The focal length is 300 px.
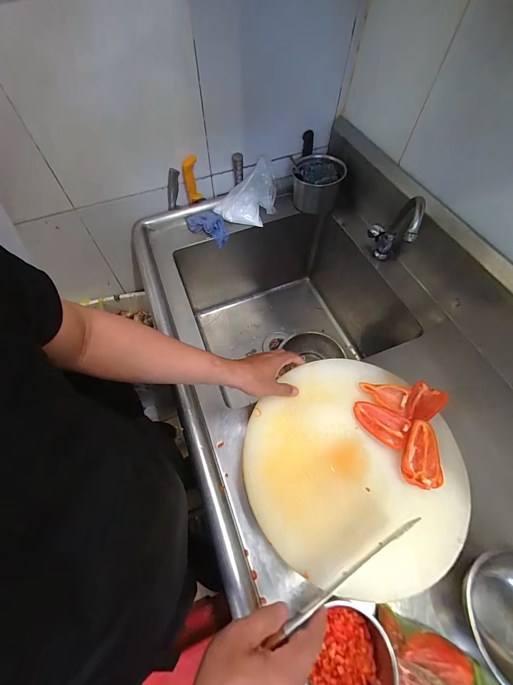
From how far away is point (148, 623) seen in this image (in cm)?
29.6

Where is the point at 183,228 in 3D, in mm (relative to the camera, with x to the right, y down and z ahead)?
(-217, -340, 869)

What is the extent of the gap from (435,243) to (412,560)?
69.0cm

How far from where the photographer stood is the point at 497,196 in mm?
738

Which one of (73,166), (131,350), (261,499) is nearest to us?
(131,350)

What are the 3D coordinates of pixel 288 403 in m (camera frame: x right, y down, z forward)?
(0.057, 0.112, 0.579)

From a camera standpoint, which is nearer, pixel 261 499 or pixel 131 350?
pixel 131 350

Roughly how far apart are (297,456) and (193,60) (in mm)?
842

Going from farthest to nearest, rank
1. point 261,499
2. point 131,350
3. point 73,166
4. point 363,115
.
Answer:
point 363,115
point 73,166
point 261,499
point 131,350

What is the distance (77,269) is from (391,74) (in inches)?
43.21

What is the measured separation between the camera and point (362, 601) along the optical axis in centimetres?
44.4

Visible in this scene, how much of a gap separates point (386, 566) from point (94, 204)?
999 millimetres

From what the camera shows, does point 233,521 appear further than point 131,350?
Yes

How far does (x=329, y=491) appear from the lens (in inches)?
20.57

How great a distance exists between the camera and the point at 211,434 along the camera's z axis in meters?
0.633

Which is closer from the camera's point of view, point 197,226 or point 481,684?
point 481,684

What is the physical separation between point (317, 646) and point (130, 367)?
0.380m

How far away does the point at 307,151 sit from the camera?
35.15 inches

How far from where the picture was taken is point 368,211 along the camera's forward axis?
0.824 meters

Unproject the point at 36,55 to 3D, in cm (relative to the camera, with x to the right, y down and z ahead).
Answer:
(-39.1, -51.0, 49.1)

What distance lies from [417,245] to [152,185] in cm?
73.4

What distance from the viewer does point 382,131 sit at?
42.56 inches

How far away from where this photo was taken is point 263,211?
2.923 feet
